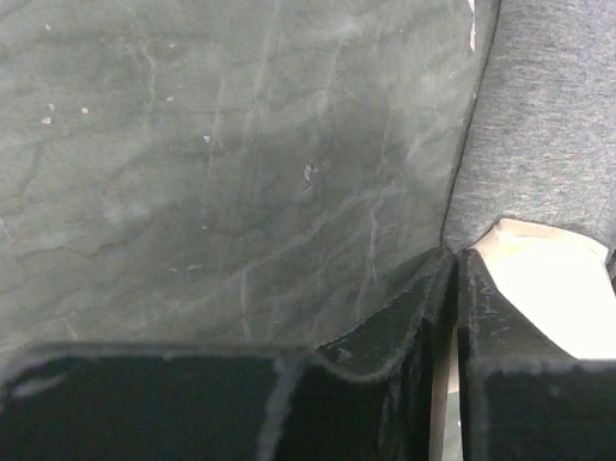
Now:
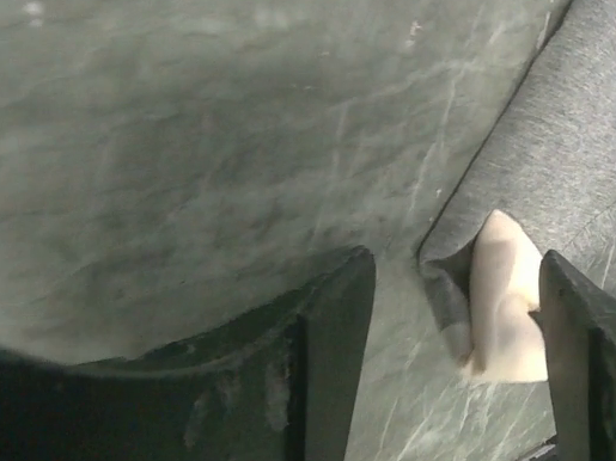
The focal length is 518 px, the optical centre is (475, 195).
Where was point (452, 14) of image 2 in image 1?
[352, 145]
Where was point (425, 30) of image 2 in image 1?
[322, 170]
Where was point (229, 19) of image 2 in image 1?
[73, 227]
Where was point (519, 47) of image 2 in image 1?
[446, 154]
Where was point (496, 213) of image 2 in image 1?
moved
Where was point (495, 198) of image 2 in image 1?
moved
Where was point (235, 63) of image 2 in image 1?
[93, 268]
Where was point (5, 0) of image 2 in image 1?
out of view
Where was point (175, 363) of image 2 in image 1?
on the gripper
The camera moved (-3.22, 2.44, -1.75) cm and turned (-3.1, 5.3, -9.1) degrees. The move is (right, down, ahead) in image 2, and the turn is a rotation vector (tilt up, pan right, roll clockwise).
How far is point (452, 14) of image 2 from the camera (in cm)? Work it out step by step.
In image 1: (352, 145)
Lens distortion: small
Corrected for the turn = (352, 145) rotated by (3.1, -5.3, 9.1) degrees = (311, 92)
Parallax in x = 311 - 452 = -141 px
Pixels from centre = 311 - 475 = -164 px
Depth = (focal length * move right - pixels from centre * move ahead) / parallax = (518 * (-3.22) - (-164) * (-1.75)) / (-141) = (-1667.96 - 287) / (-141) = -1954.96 / (-141) = 13.9 cm
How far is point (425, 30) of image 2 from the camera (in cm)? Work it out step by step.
In image 1: (322, 170)
Lens distortion: small
Corrected for the turn = (322, 170) rotated by (3.1, -5.3, 9.1) degrees = (276, 112)
Parallax in x = 276 - 425 = -149 px
Pixels from centre = 276 - 475 = -199 px
Depth = (focal length * move right - pixels from centre * move ahead) / parallax = (518 * (-3.22) - (-199) * (-1.75)) / (-149) = (-1667.96 - 348.25) / (-149) = -2016.21 / (-149) = 13.5 cm
